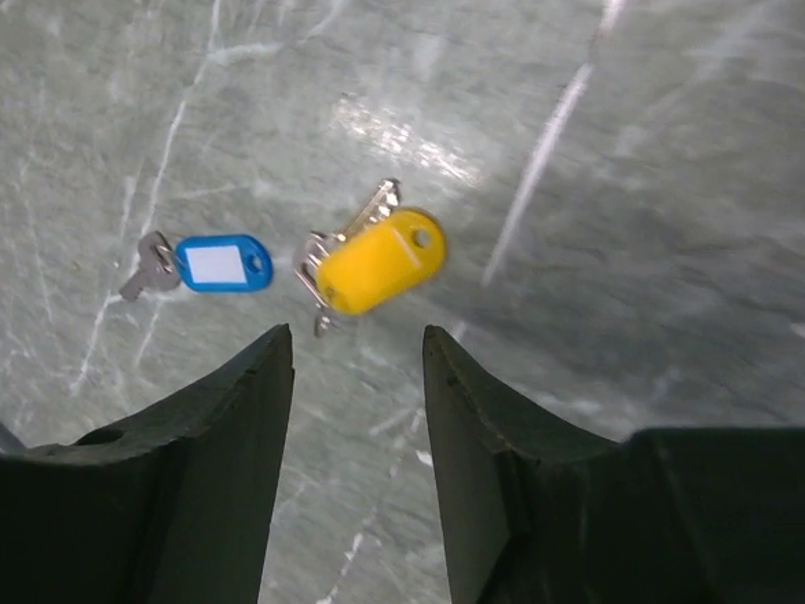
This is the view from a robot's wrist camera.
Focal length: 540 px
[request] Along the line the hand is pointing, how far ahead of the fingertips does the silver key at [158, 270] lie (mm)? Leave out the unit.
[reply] 65
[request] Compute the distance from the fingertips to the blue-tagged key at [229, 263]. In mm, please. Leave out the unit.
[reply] 76
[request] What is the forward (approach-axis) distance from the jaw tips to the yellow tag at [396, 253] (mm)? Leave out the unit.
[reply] 25
